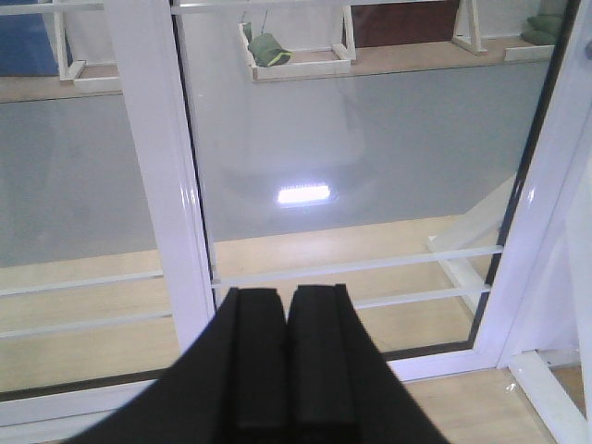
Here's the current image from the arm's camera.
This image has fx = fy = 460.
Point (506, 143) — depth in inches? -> 31.0 inches
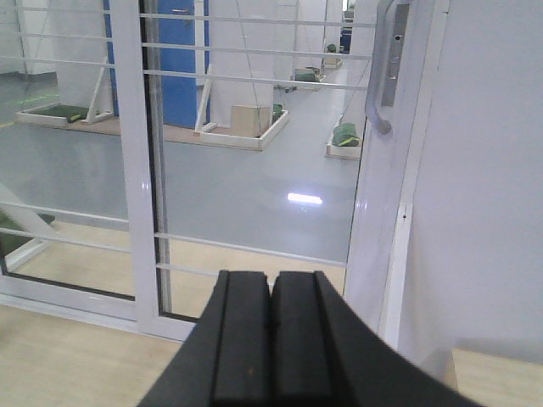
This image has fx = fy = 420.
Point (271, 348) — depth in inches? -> 3.3 inches
